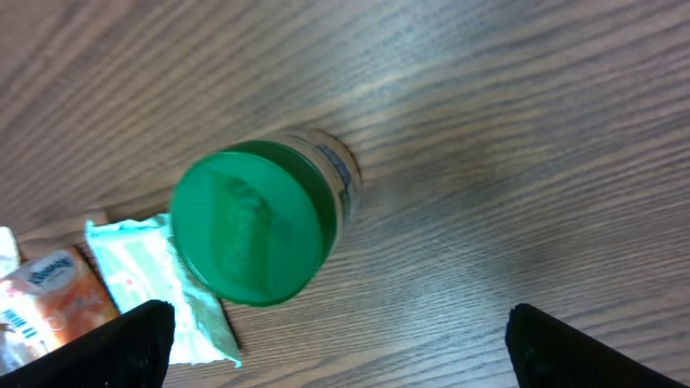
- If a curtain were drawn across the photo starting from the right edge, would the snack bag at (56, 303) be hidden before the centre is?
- no
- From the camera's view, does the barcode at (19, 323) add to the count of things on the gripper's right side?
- no
